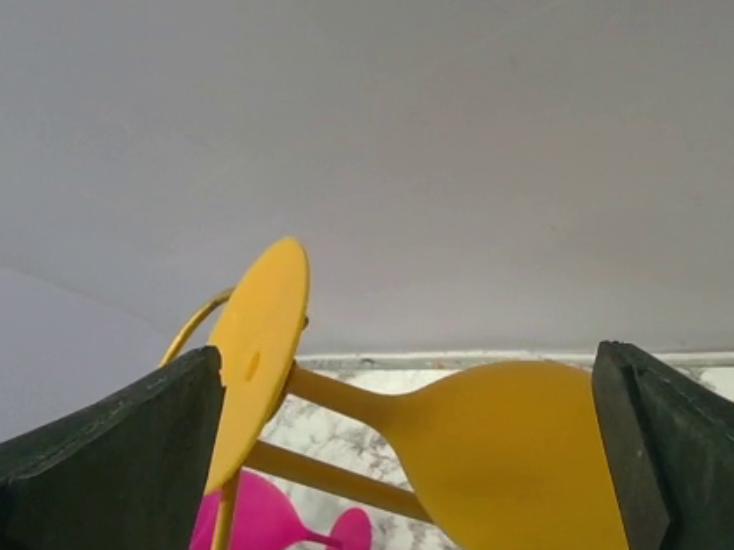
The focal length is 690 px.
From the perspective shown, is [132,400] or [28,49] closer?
[132,400]

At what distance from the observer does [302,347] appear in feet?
3.049

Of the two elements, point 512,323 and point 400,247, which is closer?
point 400,247

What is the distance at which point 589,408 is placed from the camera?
22.0 centimetres

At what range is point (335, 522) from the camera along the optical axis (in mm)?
714

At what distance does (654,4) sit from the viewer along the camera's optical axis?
0.213 meters

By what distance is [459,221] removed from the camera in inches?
16.18

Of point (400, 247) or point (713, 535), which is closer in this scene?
point (713, 535)

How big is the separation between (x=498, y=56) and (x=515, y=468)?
0.509 feet

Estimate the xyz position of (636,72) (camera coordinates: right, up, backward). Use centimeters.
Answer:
(10.0, 7.5, -24.4)

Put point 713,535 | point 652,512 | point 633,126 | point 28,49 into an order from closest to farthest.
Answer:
1. point 713,535
2. point 652,512
3. point 633,126
4. point 28,49

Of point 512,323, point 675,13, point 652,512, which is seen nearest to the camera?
point 652,512

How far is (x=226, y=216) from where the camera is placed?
537 millimetres

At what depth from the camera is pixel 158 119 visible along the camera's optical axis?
0.419m

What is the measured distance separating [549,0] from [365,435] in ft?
1.926

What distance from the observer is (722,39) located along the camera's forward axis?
0.706ft

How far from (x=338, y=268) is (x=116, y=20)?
280 millimetres

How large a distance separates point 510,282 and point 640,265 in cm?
10.9

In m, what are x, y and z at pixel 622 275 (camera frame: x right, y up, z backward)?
(0.156, -0.001, -0.405)

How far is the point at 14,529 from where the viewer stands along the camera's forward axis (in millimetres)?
80

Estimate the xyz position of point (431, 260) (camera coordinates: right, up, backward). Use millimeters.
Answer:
(47, 11, -485)

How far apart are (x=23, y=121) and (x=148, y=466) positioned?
1.467ft

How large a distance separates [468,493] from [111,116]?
334mm
